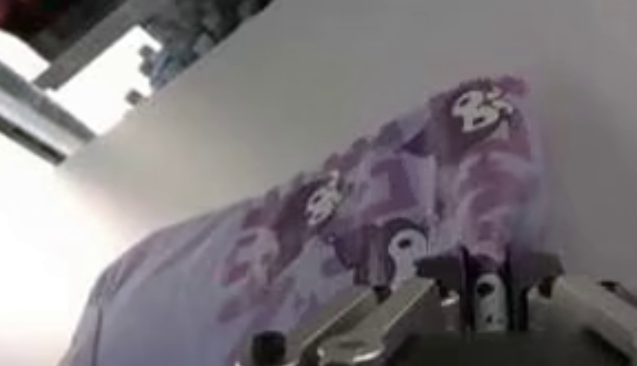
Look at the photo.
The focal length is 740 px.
Distance of the surface at (445, 202) relative to the surface at (38, 256)?
A: 0.42 m B: 0.82 m
A: 0.42 m
Work out how much farther the surface at (298, 3) lies from the camera than the surface at (445, 202) does.
A: 0.03 m B: 0.12 m C: 0.26 m D: 0.06 m
C: 0.26 m
Depth to the surface at (198, 52), please.
A: 0.57 m B: 1.24 m
B: 1.24 m
I want the one farther from the camera, the surface at (38, 256) or the surface at (194, 327).
A: the surface at (194, 327) B: the surface at (38, 256)
B: the surface at (38, 256)
Distance from the surface at (389, 271) to the surface at (298, 3)?
A: 0.30 m B: 0.20 m
A: 0.30 m
What is the Euclidean distance between the surface at (198, 52) and the surface at (149, 7)?
A: 0.11 m B: 0.21 m
A: 0.11 m
what is distance of the surface at (149, 7) to the camera
A: 3.00 m B: 1.18 m C: 1.89 m
B: 1.18 m
How far into the scene is the surface at (389, 271), counting from the camera?
A: 0.47 m B: 0.27 m
B: 0.27 m
